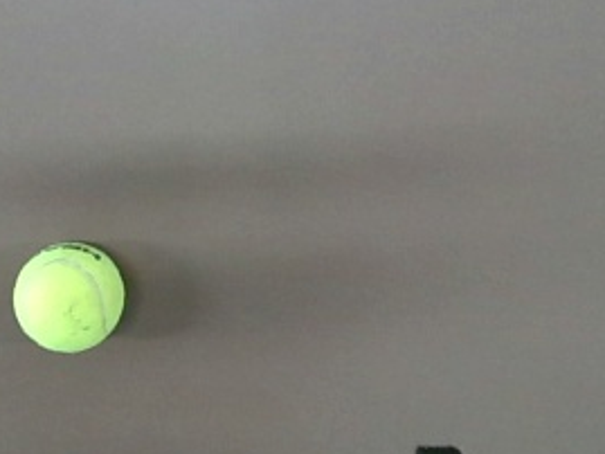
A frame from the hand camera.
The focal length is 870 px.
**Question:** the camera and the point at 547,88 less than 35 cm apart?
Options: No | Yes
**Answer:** No

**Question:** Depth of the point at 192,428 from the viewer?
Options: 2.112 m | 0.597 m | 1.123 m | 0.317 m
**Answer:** 0.597 m

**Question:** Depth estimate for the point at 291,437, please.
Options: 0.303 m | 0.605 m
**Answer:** 0.605 m

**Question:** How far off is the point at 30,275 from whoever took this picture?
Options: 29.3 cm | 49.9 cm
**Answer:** 49.9 cm

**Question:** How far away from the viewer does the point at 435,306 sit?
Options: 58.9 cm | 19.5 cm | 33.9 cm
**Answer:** 58.9 cm

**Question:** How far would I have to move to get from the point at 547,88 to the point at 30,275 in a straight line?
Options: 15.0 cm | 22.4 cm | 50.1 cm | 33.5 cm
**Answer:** 33.5 cm

